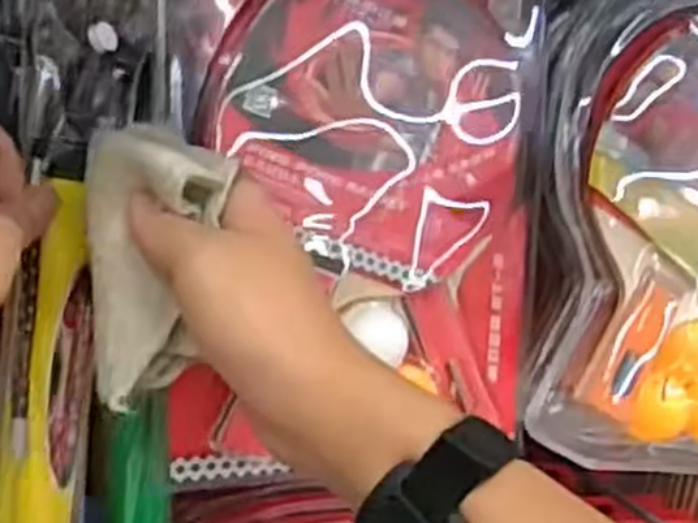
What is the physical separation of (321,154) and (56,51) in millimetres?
125

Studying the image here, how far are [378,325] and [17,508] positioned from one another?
186 millimetres

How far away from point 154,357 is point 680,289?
283mm

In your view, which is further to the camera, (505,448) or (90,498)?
(90,498)

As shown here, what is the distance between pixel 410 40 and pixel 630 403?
0.719ft

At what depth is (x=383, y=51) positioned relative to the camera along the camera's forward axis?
50.0 centimetres

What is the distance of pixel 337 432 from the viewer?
1.144 feet

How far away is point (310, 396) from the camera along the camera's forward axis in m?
0.35

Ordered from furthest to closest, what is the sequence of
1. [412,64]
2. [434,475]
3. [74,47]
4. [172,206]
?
[412,64] → [74,47] → [172,206] → [434,475]

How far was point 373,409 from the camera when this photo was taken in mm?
346

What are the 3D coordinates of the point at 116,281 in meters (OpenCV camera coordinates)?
(-0.092, 0.009, 0.418)

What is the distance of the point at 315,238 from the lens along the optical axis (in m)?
0.50

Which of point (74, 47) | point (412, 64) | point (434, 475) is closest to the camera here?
point (434, 475)

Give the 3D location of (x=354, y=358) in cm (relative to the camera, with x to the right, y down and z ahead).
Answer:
(0.2, 3.4, 35.7)

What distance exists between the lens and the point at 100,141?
42.0 centimetres

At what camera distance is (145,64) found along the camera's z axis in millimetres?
492

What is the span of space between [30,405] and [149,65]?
16.5 cm

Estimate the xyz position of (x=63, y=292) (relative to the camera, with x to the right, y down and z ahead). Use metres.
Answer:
(-0.124, 0.014, 0.458)

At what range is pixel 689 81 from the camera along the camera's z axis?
1.764ft

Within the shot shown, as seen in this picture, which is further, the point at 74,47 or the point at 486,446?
the point at 74,47

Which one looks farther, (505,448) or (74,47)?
(74,47)

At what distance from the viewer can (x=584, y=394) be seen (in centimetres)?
52.3

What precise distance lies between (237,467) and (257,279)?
0.19 m
